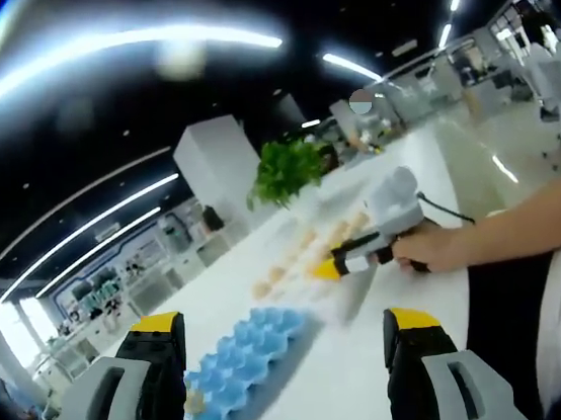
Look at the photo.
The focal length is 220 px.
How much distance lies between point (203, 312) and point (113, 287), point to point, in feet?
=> 17 ft
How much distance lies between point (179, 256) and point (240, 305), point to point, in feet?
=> 8 ft
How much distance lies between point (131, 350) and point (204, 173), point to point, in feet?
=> 12 ft
